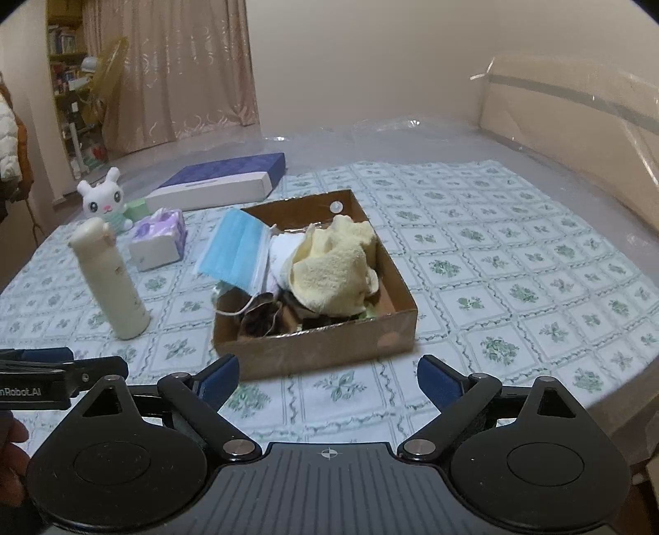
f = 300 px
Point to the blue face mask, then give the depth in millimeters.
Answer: 235,251, 396 millimeters
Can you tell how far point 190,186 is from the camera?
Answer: 730 millimeters
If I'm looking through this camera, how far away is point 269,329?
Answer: 353 millimeters
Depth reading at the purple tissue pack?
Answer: 510 millimeters
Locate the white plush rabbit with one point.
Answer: 103,198
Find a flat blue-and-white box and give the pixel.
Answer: 218,181
